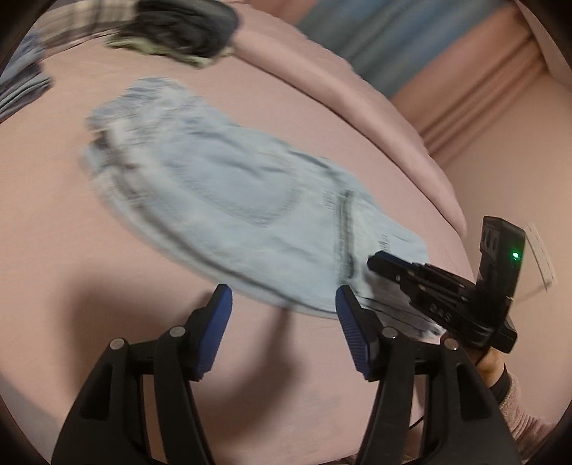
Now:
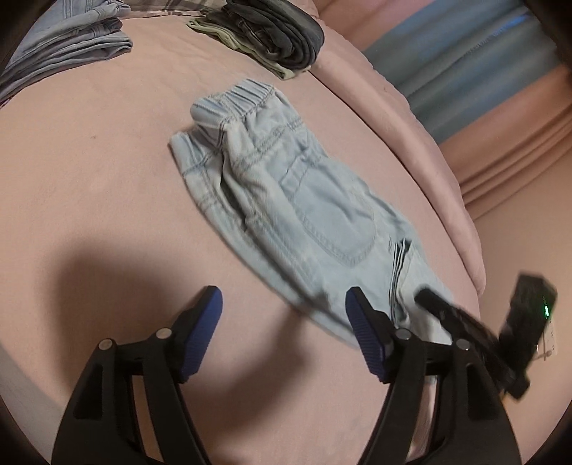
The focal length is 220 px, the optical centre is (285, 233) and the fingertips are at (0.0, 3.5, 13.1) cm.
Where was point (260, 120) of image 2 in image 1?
[148, 111]
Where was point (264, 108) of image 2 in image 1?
[154, 99]
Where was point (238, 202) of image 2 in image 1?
[129, 187]
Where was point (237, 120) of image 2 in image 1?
[123, 118]
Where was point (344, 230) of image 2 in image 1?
[250, 188]
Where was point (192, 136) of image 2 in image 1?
[96, 144]
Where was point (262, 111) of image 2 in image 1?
[151, 102]
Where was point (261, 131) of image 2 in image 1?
[147, 120]
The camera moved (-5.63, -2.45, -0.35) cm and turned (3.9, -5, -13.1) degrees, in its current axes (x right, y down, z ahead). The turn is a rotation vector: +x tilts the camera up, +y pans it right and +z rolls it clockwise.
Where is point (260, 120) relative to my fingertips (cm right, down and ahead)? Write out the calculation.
In image 1: (148, 111)
Lens distortion: too large to triangulate
Estimated depth ≈ 14.5 cm
Right of the camera ≈ -1.9 cm
Down from the camera ≈ -8.3 cm
From the fingertips = (right, down, depth) − fingertips = (-1.9, -8.3, 14.5) − (0.0, 3.5, 13.1) = (-1.9, -11.8, 1.4) cm
Between the fingers? no
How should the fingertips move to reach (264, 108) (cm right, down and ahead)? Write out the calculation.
In image 1: (154, 99)
Lens distortion: too large to triangulate
Estimated depth ≈ 15.1 cm
Right of the camera ≈ -1.7 cm
Down from the camera ≈ -9.8 cm
From the fingertips = (right, down, depth) − fingertips = (-1.7, -9.8, 15.1) − (0.0, 3.5, 13.1) = (-1.7, -13.3, 2.0) cm
Between the fingers? no
